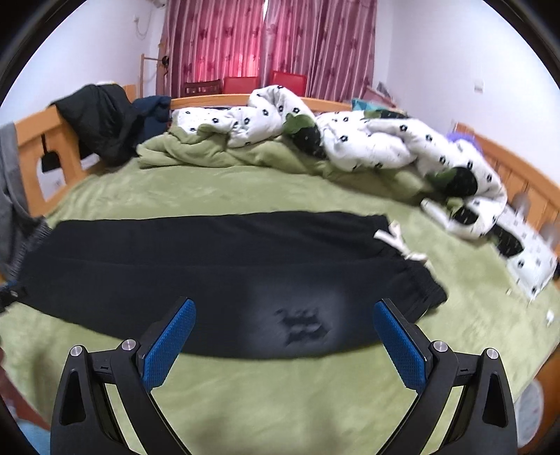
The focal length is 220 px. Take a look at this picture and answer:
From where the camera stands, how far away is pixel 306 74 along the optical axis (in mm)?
1774

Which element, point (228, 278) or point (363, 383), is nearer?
point (363, 383)

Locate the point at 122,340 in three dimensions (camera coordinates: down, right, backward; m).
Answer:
(0.148, -0.237, -0.225)

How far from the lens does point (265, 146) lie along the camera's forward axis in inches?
27.68

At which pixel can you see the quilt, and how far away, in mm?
(385, 140), 567 mm

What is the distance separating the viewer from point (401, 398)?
20.0 cm

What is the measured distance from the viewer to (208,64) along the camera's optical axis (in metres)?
1.607

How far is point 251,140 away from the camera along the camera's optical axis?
69.2 centimetres

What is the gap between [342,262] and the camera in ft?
1.172

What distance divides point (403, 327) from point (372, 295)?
0.254 meters

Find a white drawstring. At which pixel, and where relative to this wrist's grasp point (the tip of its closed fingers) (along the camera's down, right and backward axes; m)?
(396, 242), offset (-0.030, 0.227, -0.271)

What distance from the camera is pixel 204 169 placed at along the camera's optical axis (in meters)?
0.713

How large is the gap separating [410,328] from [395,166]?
651 mm

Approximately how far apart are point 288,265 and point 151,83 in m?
2.741

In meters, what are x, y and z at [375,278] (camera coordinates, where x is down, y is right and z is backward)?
(0.066, 0.153, -0.337)

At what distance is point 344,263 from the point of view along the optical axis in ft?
1.172

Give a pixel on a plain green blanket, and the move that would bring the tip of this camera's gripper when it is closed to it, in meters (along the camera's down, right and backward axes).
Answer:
[280,392], offset (0.150, -0.005, -0.086)

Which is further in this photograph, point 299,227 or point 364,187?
point 364,187

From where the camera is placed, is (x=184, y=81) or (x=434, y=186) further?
(x=184, y=81)

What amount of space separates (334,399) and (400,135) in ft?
2.281
